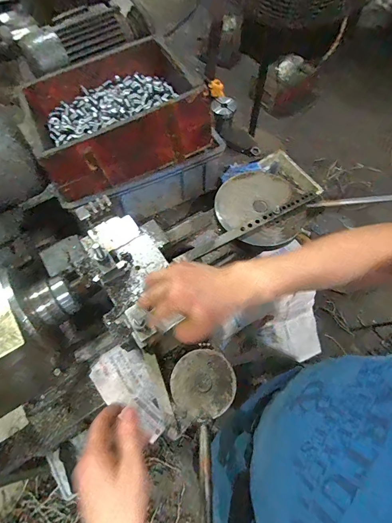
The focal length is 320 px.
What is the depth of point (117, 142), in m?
0.634
